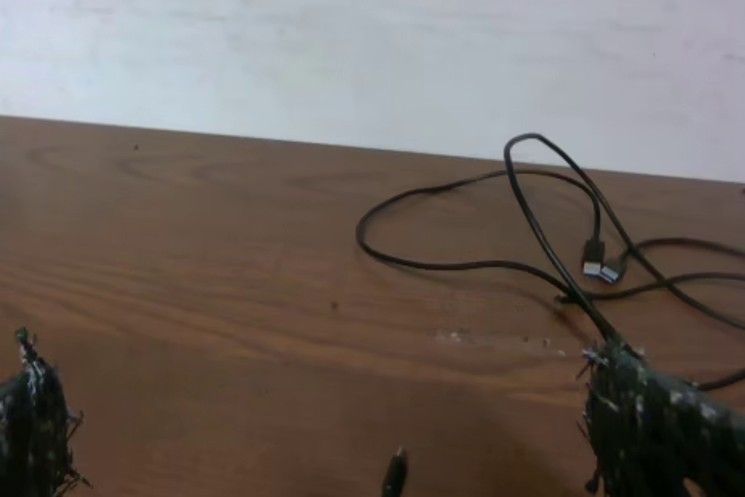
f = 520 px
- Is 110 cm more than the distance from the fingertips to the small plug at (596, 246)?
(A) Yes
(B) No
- (A)
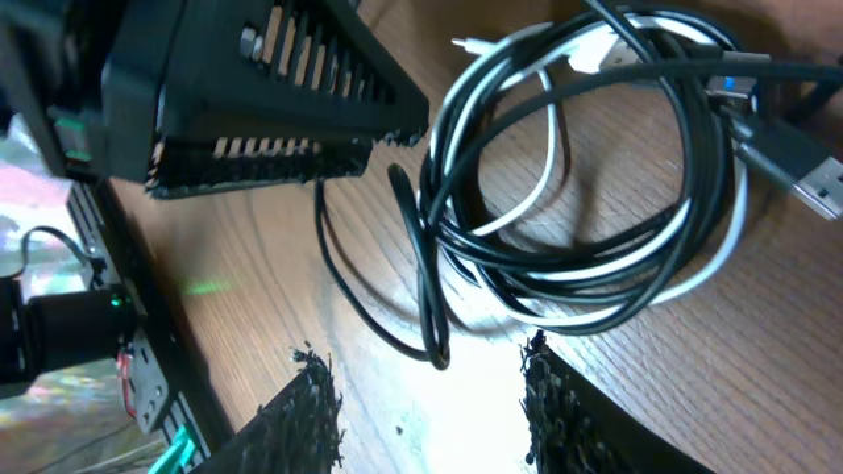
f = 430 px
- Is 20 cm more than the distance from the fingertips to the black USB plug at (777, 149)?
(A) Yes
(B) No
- (A)
